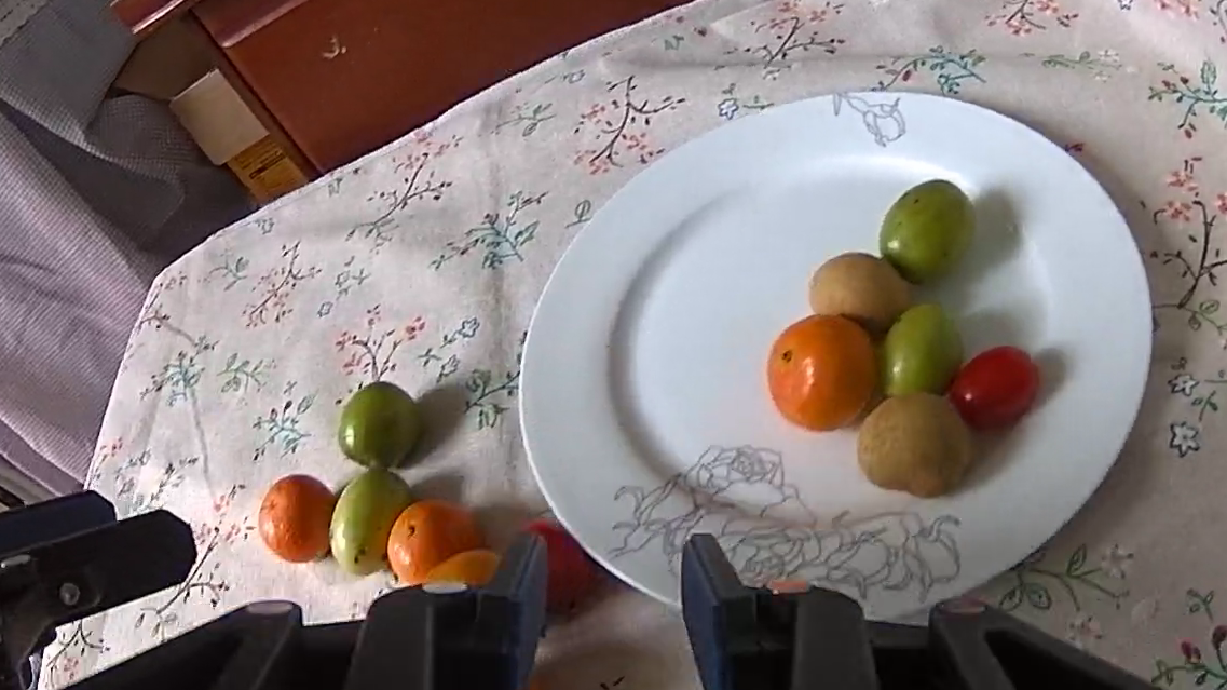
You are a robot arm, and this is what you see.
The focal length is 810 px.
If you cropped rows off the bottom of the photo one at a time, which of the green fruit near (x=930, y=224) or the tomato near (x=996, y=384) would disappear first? the tomato
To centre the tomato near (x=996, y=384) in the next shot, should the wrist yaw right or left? right
